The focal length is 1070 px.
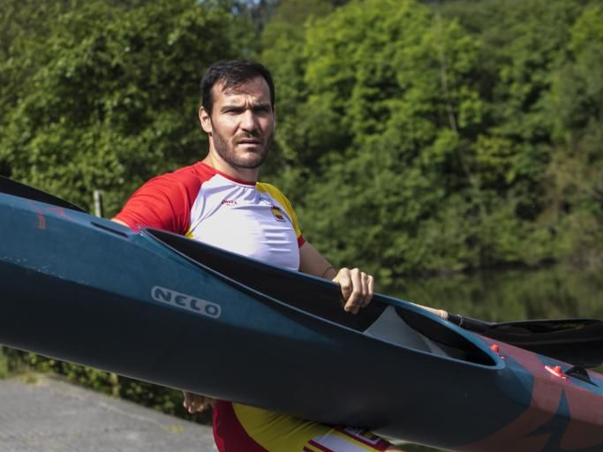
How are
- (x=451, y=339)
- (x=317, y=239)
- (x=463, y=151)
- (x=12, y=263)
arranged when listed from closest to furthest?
(x=12, y=263)
(x=451, y=339)
(x=317, y=239)
(x=463, y=151)

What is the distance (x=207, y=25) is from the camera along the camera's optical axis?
59.3ft

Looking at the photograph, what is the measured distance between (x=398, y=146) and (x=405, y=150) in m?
1.22

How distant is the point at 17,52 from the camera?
2243cm

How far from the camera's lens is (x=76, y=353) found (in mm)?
2979

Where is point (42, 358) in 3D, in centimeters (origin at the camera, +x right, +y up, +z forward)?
(-329, -169, 1355)

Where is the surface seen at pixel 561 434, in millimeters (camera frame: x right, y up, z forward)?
(853, -684, 3525)

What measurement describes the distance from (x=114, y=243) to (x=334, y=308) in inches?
28.7

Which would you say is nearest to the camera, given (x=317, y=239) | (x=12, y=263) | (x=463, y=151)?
(x=12, y=263)

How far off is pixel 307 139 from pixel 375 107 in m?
5.90

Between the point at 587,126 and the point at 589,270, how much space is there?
21.3 feet

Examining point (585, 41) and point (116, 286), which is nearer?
point (116, 286)

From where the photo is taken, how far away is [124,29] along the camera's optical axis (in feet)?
56.7

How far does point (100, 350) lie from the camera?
2.98m

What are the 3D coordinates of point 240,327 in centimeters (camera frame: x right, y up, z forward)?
(-17, -28, 299)

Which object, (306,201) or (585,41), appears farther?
(585,41)

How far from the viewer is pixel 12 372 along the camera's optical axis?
1272 centimetres

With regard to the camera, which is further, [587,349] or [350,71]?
[350,71]

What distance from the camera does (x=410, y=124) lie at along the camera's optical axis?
51.3 meters

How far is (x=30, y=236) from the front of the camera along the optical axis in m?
2.87

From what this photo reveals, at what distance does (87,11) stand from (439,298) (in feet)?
67.5

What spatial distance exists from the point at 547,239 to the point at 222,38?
31.1 meters

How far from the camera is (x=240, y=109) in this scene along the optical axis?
3.03m
